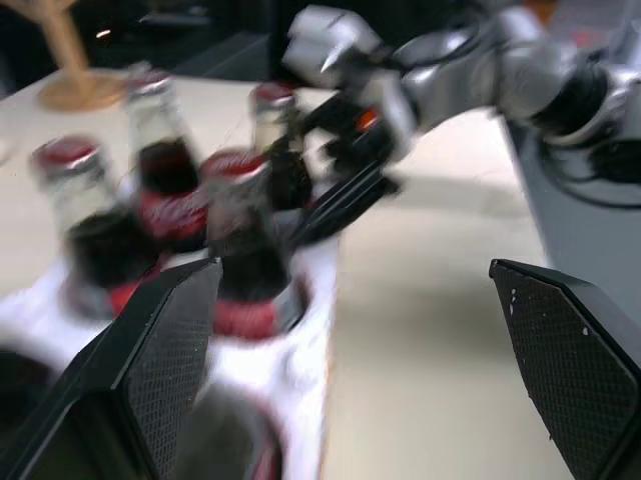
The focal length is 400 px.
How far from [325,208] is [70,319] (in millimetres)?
156

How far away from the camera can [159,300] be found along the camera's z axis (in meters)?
0.071

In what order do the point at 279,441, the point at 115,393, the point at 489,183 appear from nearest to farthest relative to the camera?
1. the point at 115,393
2. the point at 279,441
3. the point at 489,183

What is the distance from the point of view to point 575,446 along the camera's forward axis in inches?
2.72

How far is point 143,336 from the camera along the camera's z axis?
6.3 centimetres

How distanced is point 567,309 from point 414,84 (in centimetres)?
24.7

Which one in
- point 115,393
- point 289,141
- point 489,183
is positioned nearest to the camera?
point 115,393

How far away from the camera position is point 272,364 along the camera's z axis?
197mm

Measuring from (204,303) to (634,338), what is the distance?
8.1cm

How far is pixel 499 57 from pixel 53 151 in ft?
0.943

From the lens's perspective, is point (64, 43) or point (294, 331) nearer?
point (294, 331)

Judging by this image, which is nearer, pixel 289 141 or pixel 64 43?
pixel 289 141

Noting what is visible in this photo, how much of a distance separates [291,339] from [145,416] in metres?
0.149

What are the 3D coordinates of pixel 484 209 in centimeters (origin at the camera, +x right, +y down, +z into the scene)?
(18.9, -3.7, 45.2)

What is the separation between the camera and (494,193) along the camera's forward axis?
1.568 feet

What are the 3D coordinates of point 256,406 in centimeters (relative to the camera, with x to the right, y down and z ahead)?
(-2.9, 7.7, 18.2)

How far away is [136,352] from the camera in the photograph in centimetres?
6.1

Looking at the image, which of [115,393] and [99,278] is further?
[99,278]

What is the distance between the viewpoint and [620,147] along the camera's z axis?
31.6 centimetres

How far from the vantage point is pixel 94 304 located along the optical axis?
0.213m

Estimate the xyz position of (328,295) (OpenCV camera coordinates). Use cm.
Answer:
(0.5, 3.1, 22.8)

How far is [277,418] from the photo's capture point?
0.178 metres

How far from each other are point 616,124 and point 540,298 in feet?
1.040
